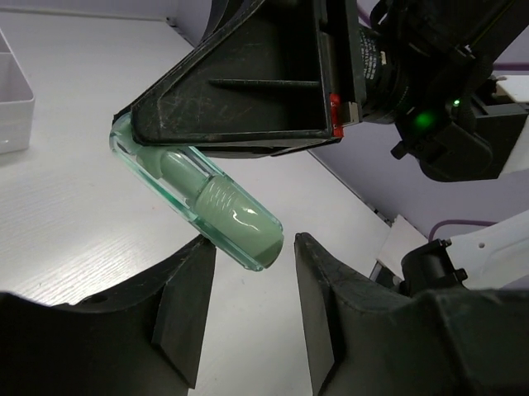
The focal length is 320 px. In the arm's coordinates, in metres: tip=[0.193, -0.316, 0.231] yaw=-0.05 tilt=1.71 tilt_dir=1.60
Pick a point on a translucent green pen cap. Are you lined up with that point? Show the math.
Translucent green pen cap: pixel (225, 214)
Going straight down, the gripper lands at: (141, 386)
Gap right in the image ~ -0.021 m, after correcting for the viewing angle (in raw pixels, the point is right of the landing spot)
Gap up in the image ~ -0.013 m, after correcting for the viewing angle (in raw pixels, the point is above the landing spot)
Image right, in the arm's axes = (cos(yaw), sin(yaw)) = (cos(-0.05), sin(-0.05)) = (0.999, -0.050)
Image up, in the arm's axes = (-sin(yaw), cos(yaw)) = (0.050, 0.999)
Move = gap right * image right + gap up * image up = -0.021 * (0.999, -0.050) + (-0.013) * (0.050, 0.999) = (-0.022, -0.012) m
New position = tip + move = (0.193, -0.316) + (-0.022, -0.012) = (0.171, -0.328) m
Distance to move = sqrt((-0.022)**2 + (-0.012)**2) = 0.025 m
Lined up (within 0.02 m)? 0.025 >= 0.02, so no
